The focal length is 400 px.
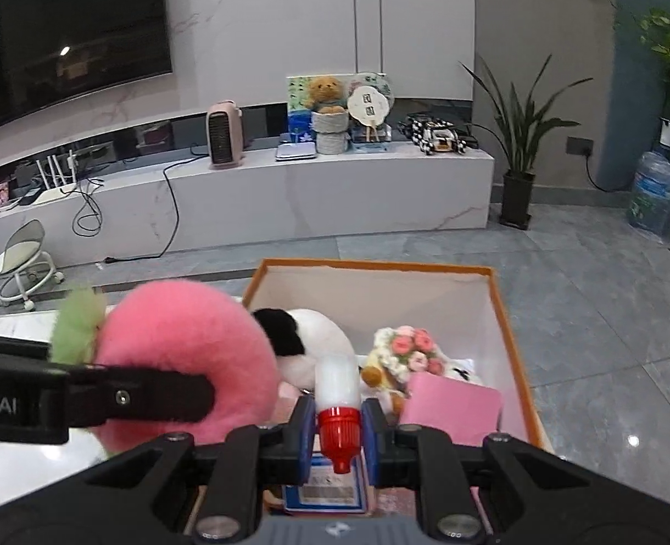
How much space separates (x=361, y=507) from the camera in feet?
0.655

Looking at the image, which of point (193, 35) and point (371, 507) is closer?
point (371, 507)

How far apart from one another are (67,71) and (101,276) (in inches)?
34.52

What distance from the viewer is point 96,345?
0.435 ft

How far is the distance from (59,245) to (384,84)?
149.0cm

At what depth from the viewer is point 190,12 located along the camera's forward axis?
131.5 cm

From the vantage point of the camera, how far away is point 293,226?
1550 millimetres

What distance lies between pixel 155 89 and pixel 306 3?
0.690 meters

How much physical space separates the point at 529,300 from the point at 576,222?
0.782 meters

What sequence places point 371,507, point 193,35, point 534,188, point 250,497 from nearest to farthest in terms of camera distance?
point 250,497 < point 371,507 < point 193,35 < point 534,188

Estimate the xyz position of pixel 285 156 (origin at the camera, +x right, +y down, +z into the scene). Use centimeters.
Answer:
(-18.1, -42.7, 146.8)

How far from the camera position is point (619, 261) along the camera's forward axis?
4.524 ft

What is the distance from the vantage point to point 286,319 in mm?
317

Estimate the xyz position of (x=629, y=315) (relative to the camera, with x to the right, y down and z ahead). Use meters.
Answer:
(0.955, 0.115, 1.088)

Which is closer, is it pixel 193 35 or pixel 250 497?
pixel 250 497

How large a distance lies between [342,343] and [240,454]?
25.4 cm

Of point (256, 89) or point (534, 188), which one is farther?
point (534, 188)

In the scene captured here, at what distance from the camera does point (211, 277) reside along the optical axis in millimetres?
1385

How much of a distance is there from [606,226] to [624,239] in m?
0.134

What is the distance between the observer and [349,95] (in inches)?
58.84

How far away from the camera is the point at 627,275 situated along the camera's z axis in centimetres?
129.3

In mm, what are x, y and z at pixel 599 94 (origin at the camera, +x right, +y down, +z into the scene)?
(1273, -904, 1571)

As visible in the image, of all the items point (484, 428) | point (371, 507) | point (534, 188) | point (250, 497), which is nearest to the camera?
point (250, 497)
